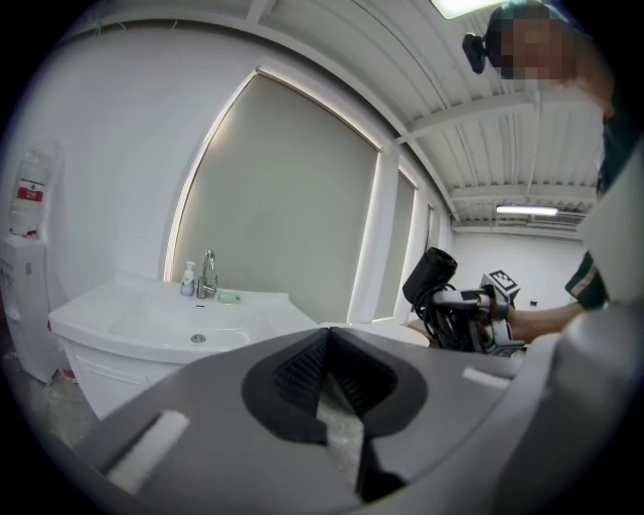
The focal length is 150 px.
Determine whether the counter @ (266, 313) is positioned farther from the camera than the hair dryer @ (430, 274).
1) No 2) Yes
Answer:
2
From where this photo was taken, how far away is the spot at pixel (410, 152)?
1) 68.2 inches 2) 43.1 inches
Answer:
1
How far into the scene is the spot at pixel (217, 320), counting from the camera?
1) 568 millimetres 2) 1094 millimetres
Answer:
1
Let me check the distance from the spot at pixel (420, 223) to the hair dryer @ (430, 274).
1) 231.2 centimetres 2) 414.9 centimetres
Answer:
1
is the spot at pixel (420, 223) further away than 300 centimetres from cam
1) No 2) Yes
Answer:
1
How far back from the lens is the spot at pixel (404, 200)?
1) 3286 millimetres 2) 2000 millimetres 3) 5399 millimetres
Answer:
2
